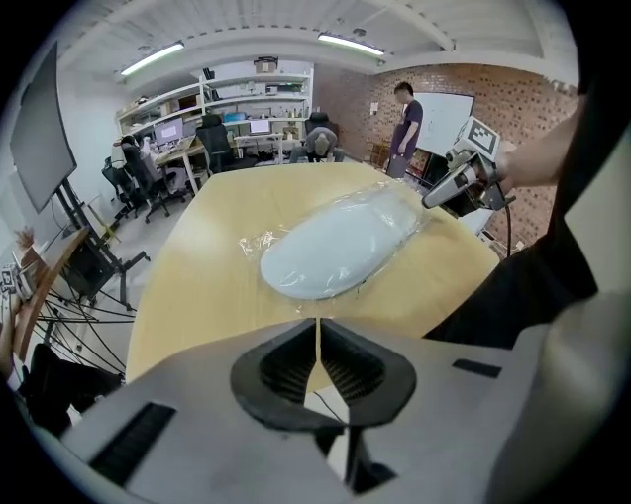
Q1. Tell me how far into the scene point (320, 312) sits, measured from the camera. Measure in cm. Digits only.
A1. 13.5

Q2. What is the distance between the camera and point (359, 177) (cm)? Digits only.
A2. 42.8

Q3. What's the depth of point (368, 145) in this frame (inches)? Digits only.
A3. 129.3

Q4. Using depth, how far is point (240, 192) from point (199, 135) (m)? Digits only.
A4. 1.965

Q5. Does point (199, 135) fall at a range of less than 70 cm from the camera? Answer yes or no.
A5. No

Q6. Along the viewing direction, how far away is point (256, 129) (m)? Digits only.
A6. 1.982

